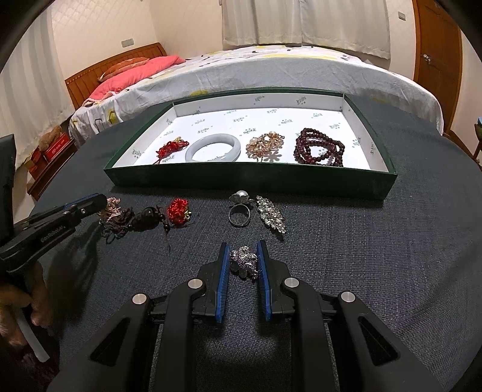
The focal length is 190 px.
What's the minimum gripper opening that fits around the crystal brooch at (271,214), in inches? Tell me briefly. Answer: Looks like 0.7 in.
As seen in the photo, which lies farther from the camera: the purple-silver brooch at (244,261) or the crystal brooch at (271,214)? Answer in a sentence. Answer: The crystal brooch is farther.
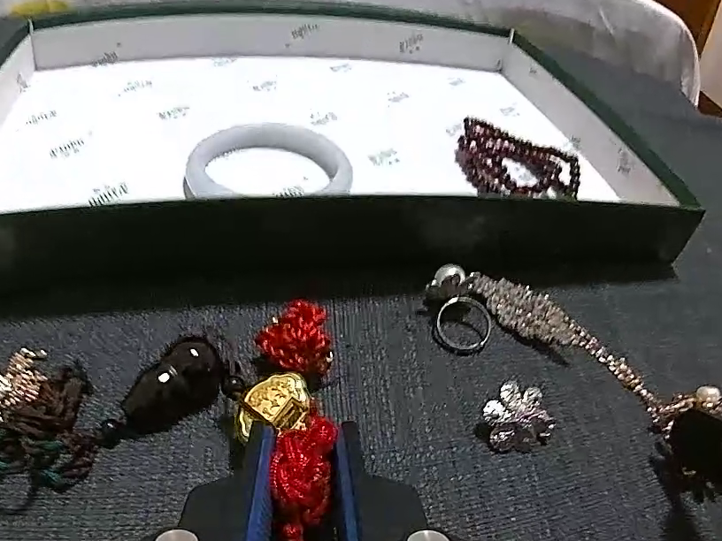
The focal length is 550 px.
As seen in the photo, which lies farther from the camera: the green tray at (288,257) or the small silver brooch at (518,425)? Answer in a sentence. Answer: The green tray is farther.
